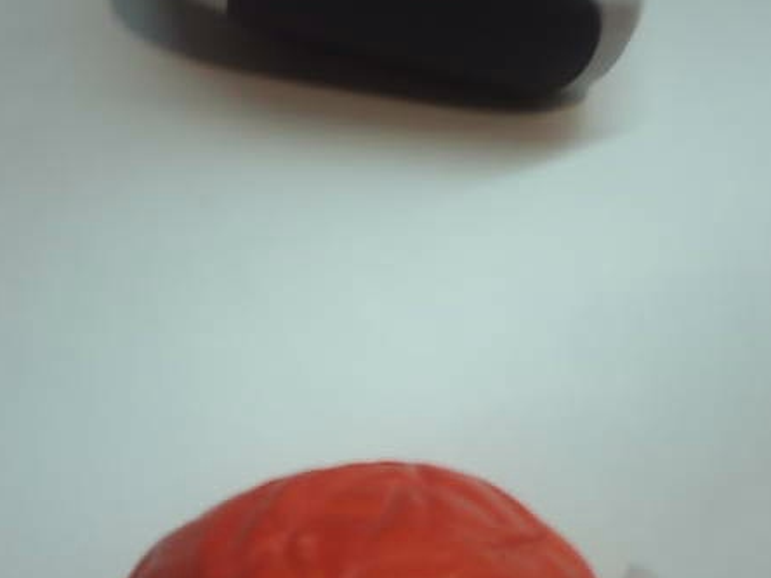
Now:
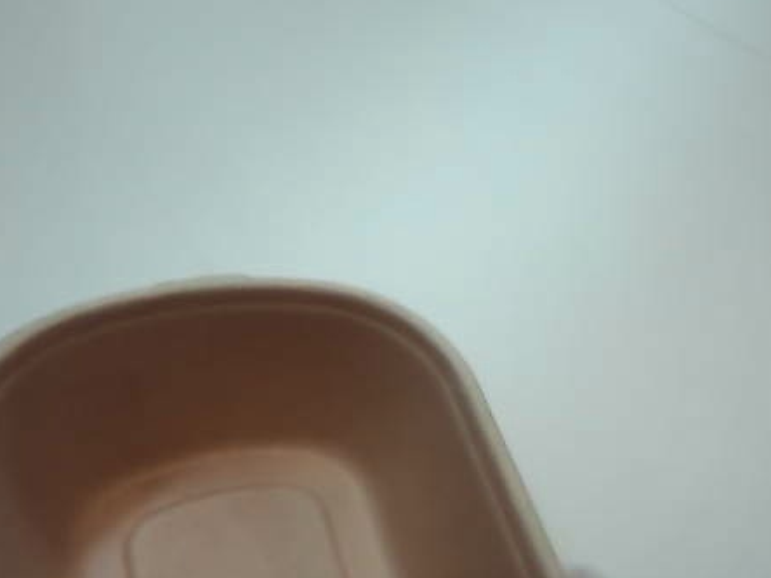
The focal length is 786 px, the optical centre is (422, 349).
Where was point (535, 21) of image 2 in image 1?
out of view
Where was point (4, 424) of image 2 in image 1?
out of view
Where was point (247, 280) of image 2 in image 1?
out of view
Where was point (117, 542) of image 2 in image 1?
out of view
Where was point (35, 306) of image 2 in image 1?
out of view
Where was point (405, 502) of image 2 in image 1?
out of view
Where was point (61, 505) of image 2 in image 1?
out of view
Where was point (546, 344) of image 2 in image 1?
out of view
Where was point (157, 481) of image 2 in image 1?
out of view
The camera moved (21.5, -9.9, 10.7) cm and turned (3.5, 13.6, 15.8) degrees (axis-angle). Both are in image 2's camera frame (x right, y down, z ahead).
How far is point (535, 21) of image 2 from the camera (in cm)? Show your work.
Match in image 1: out of view, so can't triangulate
Estimated depth ≈ 41.0 cm
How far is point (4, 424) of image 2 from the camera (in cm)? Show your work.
Match in image 1: out of view, so can't triangulate
Estimated depth ≈ 16.3 cm
